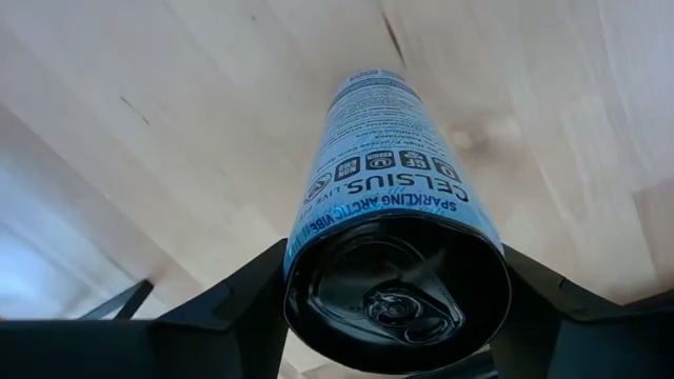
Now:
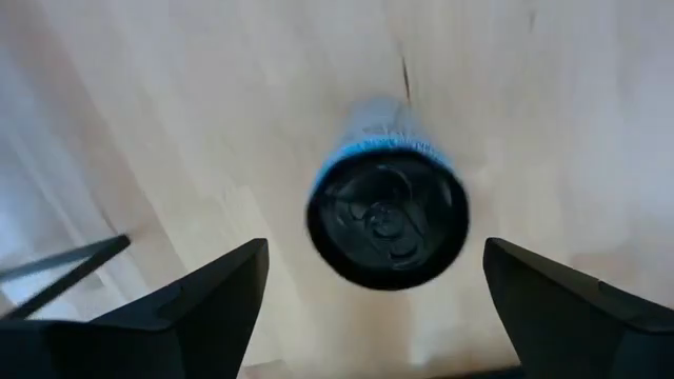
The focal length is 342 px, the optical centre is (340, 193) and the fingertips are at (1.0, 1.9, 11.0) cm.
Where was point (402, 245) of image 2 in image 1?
[423, 322]
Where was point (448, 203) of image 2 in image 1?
[472, 256]
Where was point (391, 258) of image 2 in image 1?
[410, 339]
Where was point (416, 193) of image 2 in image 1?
[422, 259]
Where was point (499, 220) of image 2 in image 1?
[543, 174]
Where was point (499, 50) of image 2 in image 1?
out of view
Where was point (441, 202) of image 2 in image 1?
[462, 257]
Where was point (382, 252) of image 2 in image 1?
[397, 337]
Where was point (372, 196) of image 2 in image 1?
[362, 278]
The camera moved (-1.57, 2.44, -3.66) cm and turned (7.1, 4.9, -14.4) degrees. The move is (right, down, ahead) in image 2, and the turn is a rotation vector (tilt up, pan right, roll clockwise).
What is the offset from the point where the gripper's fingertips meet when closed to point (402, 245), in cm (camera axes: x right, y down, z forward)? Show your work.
Same point in image 1: (423, 322)
Lens distortion: small
With the camera's turn undone = (423, 322) rotated by (-7.1, -4.9, 14.4) degrees = (355, 385)
Shift in y = 385 - 245 = 140 px
Pixels from centre = 385 - 193 = 192 px
Depth = (focal length × move down - pixels from centre × move ahead) / shift = (342 × 2.44 - 192 × (-3.66)) / 140 = (834.48 - (-702.72)) / 140 = 1537.2 / 140 = 11.0 cm
Right of the camera = (x - centre x) × depth / focal length = (402 - 340) × 11.0 / 342 = 2.0 cm
Down from the camera = (y - centre y) × depth / focal length = (245 - 193) × 11.0 / 342 = 1.7 cm
From the fingertips = (right, down, depth) - fingertips = (2.0, 1.7, 11.0) - (1.0, 1.9, 11.0) = (1.0, -0.2, 0.0) cm
If I closed now, would that point be between the fingertips? yes
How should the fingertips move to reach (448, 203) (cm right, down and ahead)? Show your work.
Same point in image 1: (472, 256)
Lens distortion: small
With the camera's turn undone = (472, 256) rotated by (-7.1, -4.9, 14.4) degrees = (419, 326)
Shift in y = 326 - 203 = 123 px
Pixels from centre = 326 - 193 = 133 px
Depth = (focal length × move down - pixels from centre × move ahead) / shift = (342 × 2.44 - 133 × (-3.66)) / 123 = (834.48 - (-486.78)) / 123 = 1321.26 / 123 = 10.7 cm
Right of the camera = (x - centre x) × depth / focal length = (448 - 340) × 10.7 / 342 = 3.4 cm
Down from the camera = (y - centre y) × depth / focal length = (203 - 193) × 10.7 / 342 = 0.3 cm
From the fingertips = (right, down, depth) - fingertips = (3.4, 0.3, 10.7) - (1.0, 1.9, 11.0) = (2.4, -1.6, -0.3) cm
If I closed now, would that point be between the fingertips? maybe
